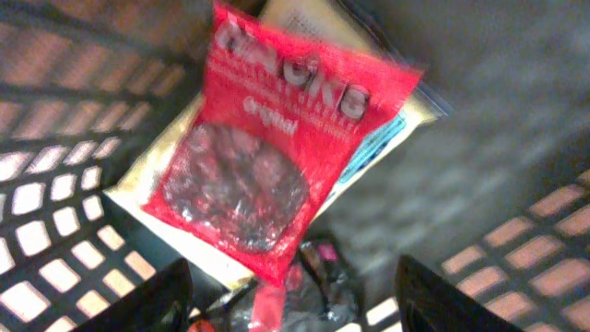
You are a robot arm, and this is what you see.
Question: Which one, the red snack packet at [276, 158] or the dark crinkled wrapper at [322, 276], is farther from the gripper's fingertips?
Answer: The dark crinkled wrapper.

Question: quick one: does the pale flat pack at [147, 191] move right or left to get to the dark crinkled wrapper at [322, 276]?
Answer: Right.

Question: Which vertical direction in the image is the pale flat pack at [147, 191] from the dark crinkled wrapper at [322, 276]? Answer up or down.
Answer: Up.

